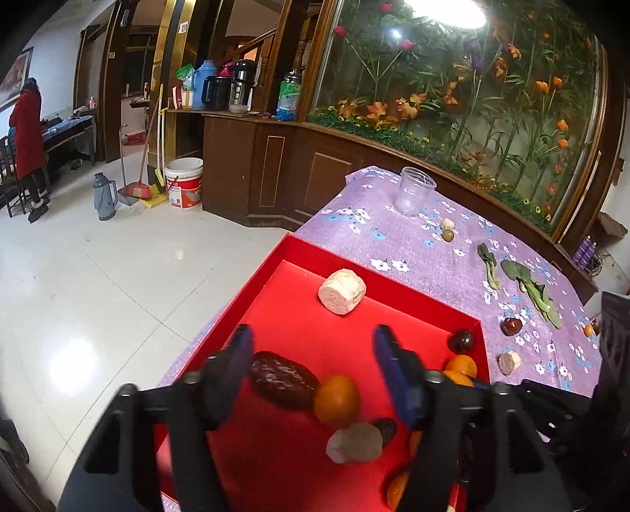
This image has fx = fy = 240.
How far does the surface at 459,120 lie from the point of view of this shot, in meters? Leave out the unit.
0.966

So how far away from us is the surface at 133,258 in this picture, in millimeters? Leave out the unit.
1156

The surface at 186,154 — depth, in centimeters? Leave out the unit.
165.2

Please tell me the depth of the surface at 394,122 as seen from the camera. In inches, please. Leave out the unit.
43.5

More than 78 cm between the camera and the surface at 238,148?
Yes

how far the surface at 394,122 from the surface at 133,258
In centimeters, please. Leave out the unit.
169.2

